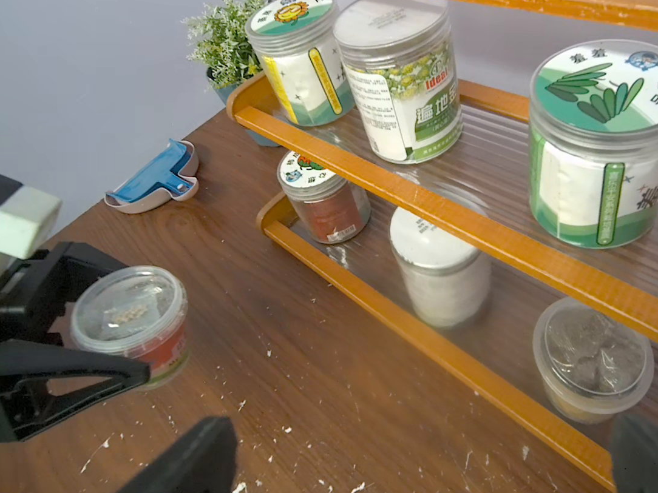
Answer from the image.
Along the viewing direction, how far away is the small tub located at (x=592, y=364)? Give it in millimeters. 267mm
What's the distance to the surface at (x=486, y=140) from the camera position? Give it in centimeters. 31.3cm
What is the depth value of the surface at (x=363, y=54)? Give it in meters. 0.258m
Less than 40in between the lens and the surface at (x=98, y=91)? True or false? true
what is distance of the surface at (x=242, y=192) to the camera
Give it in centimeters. 64.9cm
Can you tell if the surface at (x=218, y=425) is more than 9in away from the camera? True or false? false
